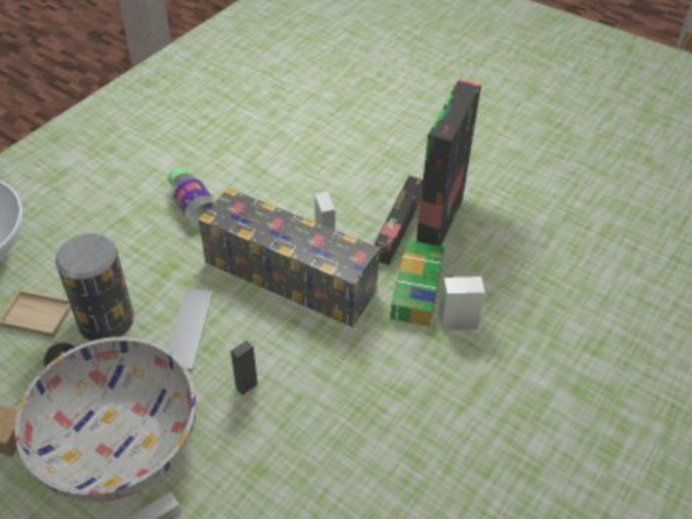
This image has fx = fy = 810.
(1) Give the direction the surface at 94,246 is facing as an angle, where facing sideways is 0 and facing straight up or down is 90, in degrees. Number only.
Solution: 90
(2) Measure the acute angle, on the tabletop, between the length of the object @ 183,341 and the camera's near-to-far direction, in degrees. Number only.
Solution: 4
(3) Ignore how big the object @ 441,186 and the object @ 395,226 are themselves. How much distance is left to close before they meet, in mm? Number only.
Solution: 21
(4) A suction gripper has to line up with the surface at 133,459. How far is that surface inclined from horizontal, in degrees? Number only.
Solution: 1
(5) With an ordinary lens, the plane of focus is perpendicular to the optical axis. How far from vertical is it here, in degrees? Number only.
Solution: 48
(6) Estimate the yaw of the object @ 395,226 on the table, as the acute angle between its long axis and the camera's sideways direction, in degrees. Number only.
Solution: 68
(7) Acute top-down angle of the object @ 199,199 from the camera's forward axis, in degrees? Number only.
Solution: 33
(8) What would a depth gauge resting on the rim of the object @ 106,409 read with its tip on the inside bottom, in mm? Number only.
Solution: 56
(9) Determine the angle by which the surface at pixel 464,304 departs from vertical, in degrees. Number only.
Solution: 0
